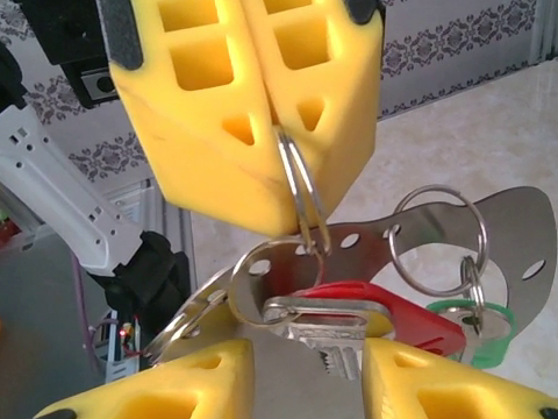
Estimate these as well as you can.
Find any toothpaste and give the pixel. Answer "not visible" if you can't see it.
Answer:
not visible
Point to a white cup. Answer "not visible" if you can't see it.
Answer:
not visible
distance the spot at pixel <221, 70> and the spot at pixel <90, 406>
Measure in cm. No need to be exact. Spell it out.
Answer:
Six centimetres
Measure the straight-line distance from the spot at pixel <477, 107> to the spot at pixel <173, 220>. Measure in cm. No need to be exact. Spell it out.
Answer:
Fifty-five centimetres
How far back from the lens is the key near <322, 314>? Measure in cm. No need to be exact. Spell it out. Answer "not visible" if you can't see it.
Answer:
Ten centimetres
